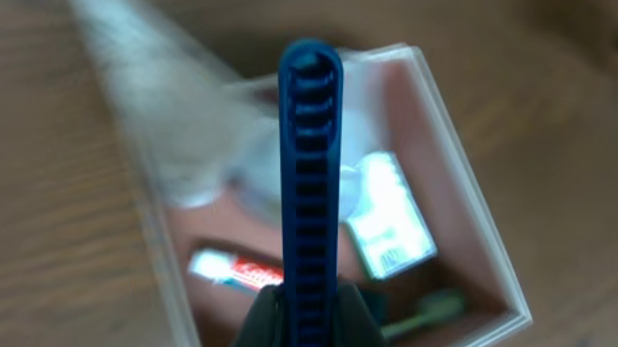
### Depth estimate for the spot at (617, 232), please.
16.0 in

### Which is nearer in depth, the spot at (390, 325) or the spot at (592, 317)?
the spot at (390, 325)

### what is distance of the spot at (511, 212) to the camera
15.1 in

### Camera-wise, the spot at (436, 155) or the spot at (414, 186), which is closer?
the spot at (436, 155)

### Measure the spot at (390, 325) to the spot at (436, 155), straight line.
5.2 in

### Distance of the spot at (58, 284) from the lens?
11.2 in

